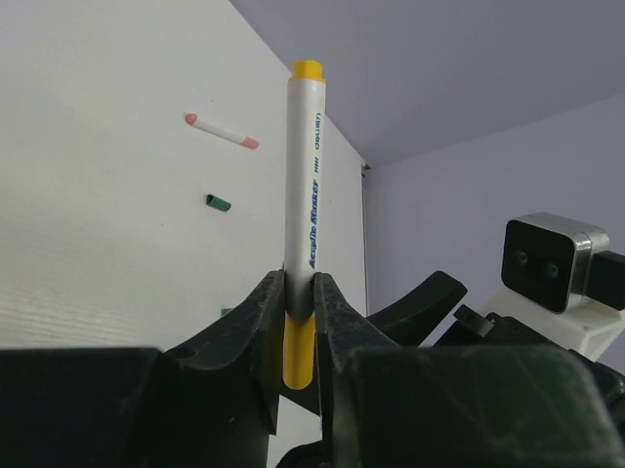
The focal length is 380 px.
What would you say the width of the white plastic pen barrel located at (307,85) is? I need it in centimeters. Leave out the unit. 1.2
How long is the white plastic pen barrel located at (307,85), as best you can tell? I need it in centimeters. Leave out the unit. 12.7
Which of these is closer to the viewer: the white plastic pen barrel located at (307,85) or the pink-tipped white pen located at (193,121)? white plastic pen barrel
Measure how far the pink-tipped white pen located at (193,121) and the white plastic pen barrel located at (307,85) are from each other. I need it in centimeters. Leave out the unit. 34.8
